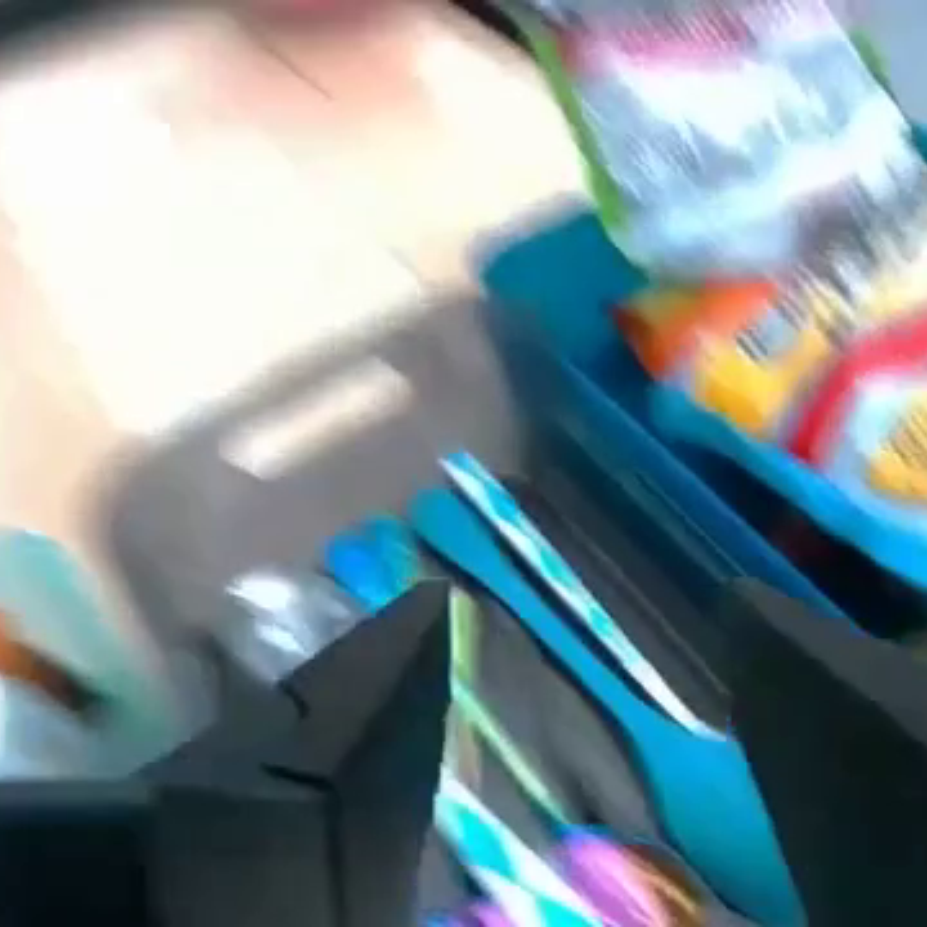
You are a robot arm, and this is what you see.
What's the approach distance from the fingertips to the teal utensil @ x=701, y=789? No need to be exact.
~9 centimeters.
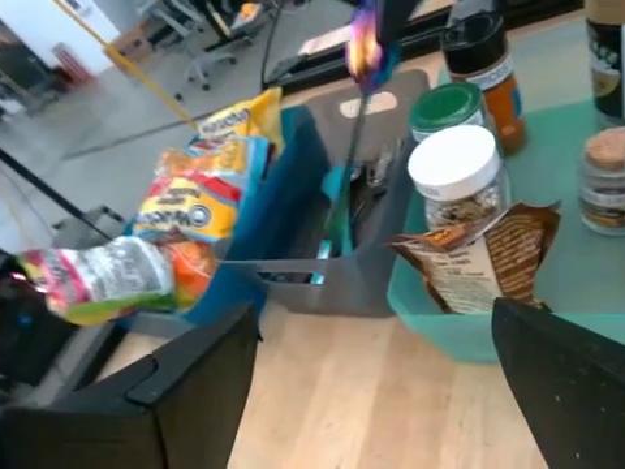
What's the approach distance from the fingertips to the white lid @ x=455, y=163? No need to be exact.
~11 centimeters.
